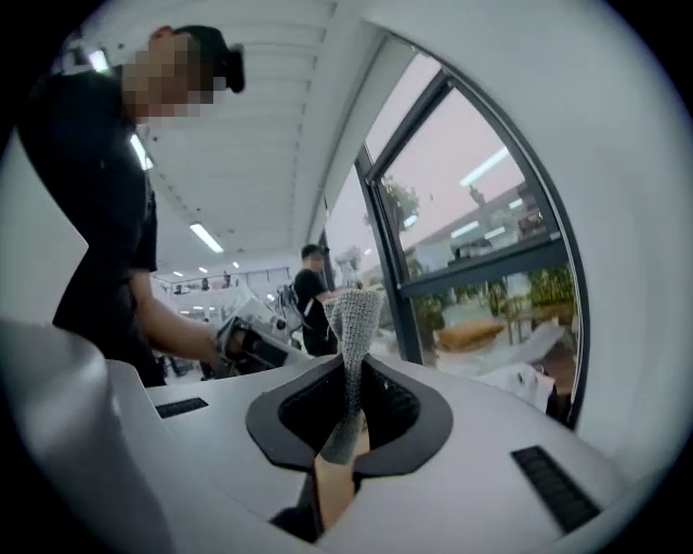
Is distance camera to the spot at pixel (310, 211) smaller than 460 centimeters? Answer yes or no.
Yes
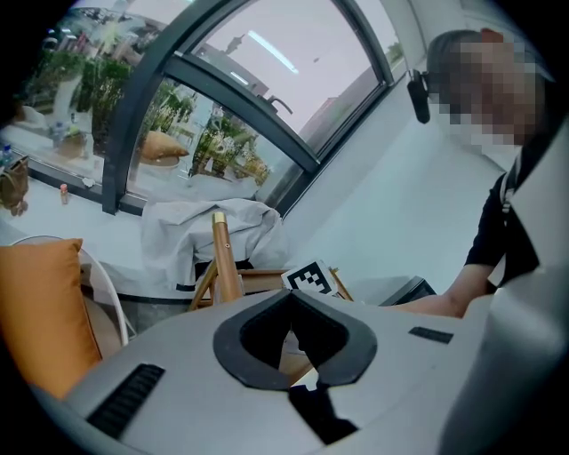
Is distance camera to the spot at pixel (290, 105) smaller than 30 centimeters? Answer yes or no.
No
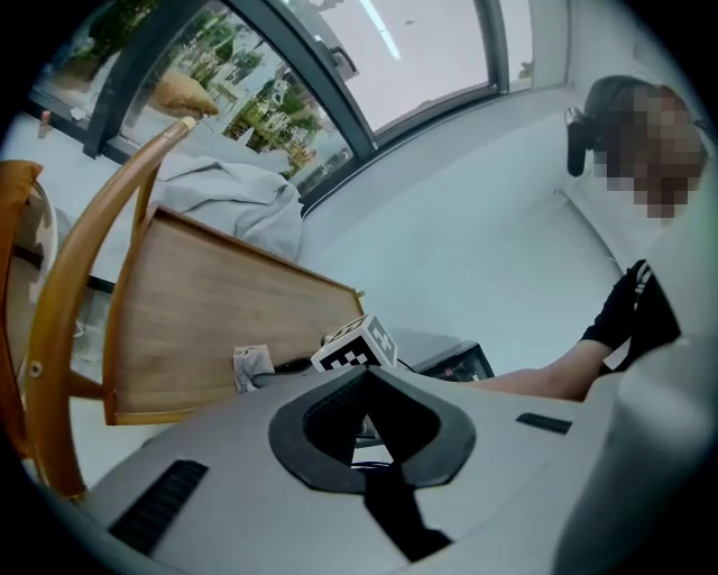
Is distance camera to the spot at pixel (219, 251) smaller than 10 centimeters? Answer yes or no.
No
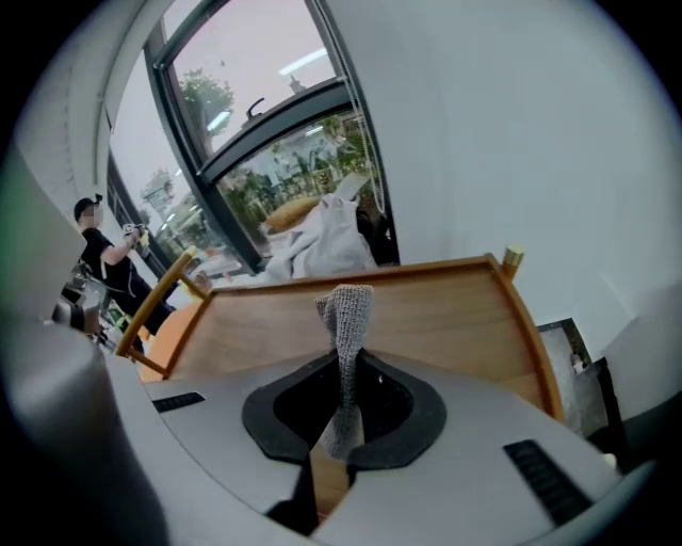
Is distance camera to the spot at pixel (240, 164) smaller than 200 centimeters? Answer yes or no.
Yes
